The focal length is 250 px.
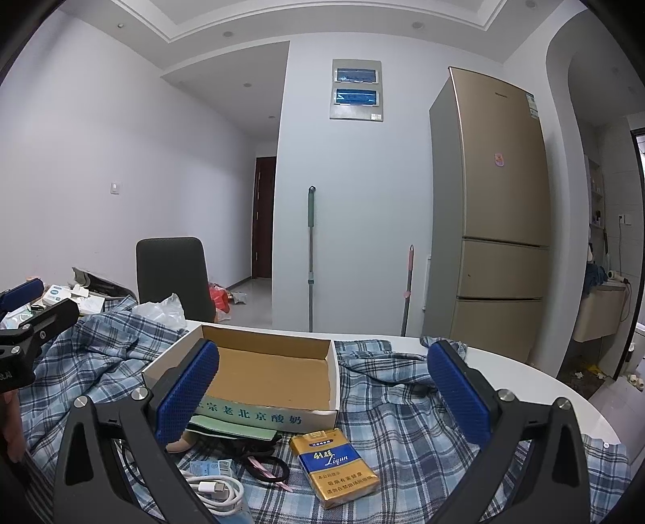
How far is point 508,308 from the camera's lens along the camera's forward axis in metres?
0.863

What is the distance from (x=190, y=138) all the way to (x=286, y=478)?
9.417 feet

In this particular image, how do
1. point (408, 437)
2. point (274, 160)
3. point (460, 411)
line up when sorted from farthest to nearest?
point (274, 160), point (408, 437), point (460, 411)

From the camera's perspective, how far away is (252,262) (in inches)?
166.85

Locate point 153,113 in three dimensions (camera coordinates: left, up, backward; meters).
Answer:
(1.469, 1.362, -1.471)

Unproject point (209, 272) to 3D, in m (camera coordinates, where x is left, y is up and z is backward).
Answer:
(1.390, -0.042, -2.882)

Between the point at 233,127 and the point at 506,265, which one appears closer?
the point at 506,265

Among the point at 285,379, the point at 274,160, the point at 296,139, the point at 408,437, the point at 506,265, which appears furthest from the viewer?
the point at 274,160

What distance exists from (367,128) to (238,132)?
8.788 ft

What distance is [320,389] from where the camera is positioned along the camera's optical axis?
31.9 cm

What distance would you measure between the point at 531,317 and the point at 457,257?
524 millimetres

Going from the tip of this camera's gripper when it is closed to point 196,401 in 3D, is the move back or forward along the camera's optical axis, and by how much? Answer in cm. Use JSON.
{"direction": "back", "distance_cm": 4.9}

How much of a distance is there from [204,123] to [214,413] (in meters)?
3.050

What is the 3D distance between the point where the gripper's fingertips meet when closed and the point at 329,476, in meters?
0.142

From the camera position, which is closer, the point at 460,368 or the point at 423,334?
the point at 460,368

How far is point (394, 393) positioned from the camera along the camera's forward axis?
0.292 meters

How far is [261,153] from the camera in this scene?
3.933 meters

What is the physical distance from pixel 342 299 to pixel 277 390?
1160mm

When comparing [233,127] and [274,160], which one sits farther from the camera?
[274,160]

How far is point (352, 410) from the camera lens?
275 millimetres

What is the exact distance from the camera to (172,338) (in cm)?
36.6

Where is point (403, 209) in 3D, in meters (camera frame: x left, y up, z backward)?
(-0.471, 0.341, -1.337)

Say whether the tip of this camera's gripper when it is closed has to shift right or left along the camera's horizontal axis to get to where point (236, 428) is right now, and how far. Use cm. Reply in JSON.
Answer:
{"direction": "left", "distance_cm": 8.8}

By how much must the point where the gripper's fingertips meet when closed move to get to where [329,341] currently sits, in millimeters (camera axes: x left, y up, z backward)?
(-12, -82, -269)

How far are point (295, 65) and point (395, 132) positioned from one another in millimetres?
844

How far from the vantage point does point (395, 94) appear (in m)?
1.222

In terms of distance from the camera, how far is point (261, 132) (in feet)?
11.262
